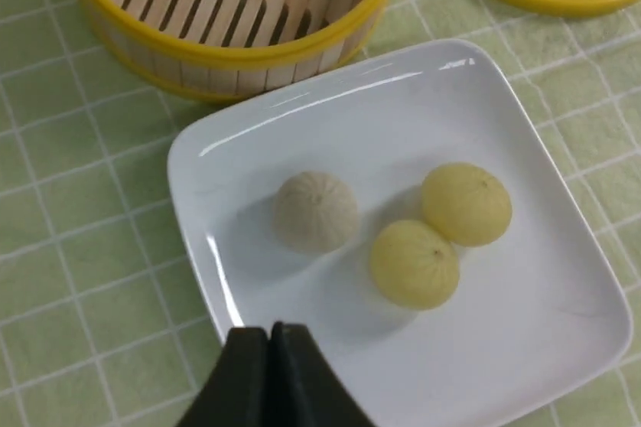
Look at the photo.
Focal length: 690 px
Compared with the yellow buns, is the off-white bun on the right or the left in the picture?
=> Left.
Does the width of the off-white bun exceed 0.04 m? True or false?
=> True.
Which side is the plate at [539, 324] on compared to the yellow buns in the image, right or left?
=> Right.
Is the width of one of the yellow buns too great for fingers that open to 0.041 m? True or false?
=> True.
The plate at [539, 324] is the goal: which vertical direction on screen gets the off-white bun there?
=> Down.
